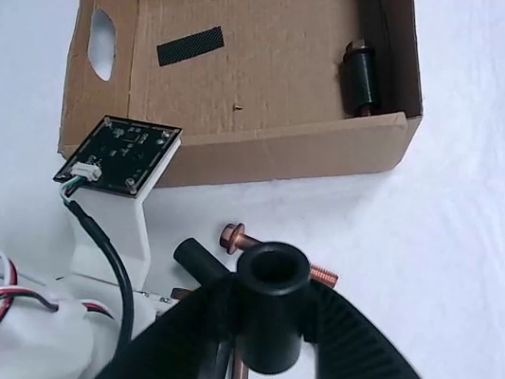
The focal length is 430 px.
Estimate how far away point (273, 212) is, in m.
0.27
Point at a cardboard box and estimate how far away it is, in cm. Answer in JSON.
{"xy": [275, 68], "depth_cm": 29.8}
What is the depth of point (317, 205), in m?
0.27
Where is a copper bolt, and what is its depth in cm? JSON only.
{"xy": [233, 239], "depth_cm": 25.7}
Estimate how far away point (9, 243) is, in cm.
30.0
